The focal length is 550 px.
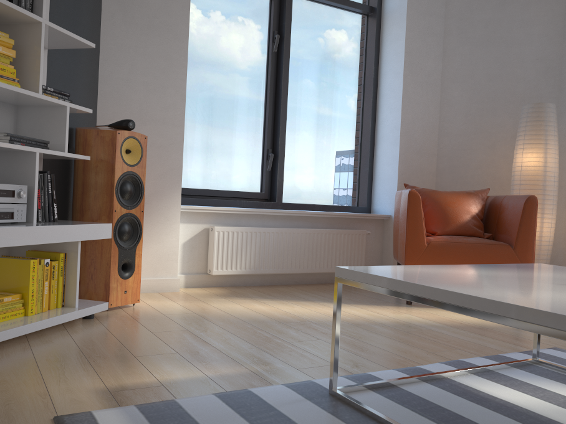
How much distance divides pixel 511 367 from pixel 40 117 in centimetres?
250

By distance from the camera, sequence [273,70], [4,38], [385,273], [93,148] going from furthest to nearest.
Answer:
[273,70], [93,148], [4,38], [385,273]

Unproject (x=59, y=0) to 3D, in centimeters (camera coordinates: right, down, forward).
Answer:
(-127, -120, 314)

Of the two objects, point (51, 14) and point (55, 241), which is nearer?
point (55, 241)

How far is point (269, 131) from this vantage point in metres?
4.64

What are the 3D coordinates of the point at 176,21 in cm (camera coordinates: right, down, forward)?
(-73, -130, 378)

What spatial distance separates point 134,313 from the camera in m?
3.06

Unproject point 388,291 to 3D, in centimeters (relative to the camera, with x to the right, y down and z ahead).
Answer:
(31, 24, 163)

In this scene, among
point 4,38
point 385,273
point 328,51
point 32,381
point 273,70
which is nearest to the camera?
point 385,273

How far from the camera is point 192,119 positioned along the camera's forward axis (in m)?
4.35

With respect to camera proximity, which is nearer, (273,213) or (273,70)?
(273,213)

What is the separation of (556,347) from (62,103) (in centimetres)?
274

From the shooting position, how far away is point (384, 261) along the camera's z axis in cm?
492

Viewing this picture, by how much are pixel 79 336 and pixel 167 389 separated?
2.72 feet

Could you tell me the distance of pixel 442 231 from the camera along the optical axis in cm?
399

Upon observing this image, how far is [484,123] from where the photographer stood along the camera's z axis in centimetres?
492

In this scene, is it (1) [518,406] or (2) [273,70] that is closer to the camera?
(1) [518,406]

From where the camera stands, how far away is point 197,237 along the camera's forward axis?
4073 mm

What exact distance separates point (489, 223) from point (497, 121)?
116 cm

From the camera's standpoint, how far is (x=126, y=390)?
184 cm

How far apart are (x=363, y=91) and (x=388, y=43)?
473mm

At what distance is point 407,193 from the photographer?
148 inches

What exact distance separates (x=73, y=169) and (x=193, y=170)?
123 centimetres
